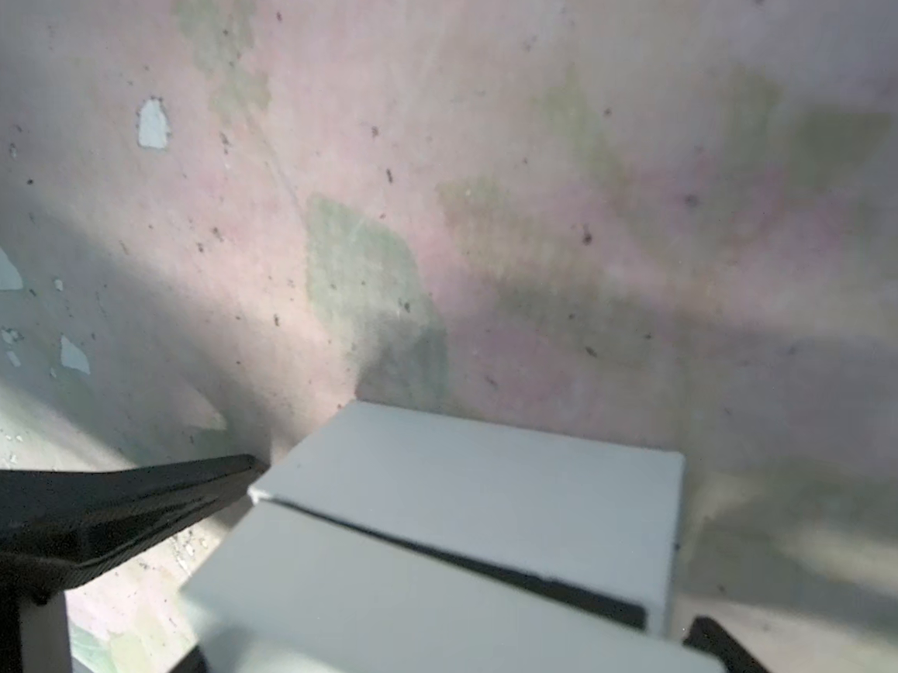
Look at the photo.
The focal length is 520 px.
Does the insert located at column 462, row 654 lie closer than 2 centimeters to the tips of the claw?
nope
